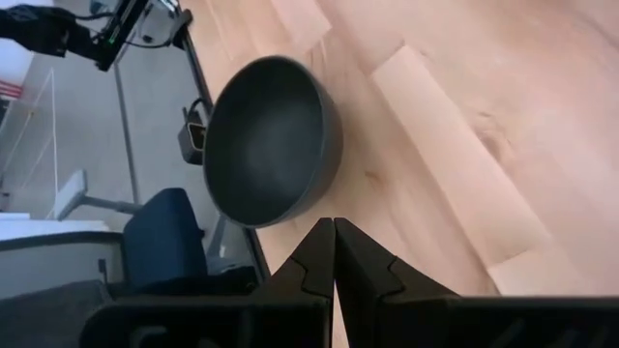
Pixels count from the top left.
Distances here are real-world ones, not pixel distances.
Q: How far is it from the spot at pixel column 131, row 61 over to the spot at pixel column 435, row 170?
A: approx. 3.38 m
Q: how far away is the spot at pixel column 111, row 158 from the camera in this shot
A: approx. 2.91 m
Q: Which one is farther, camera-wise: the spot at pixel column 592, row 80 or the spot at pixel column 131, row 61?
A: the spot at pixel column 131, row 61
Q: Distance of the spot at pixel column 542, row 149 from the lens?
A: approx. 0.21 m
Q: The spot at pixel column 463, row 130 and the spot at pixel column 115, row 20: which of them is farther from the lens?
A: the spot at pixel column 115, row 20
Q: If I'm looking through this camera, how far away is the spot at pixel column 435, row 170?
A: approx. 0.25 m
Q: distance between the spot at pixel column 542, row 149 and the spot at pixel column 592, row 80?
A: approx. 0.05 m
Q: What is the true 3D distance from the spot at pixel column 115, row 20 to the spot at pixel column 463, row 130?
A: approx. 0.78 m
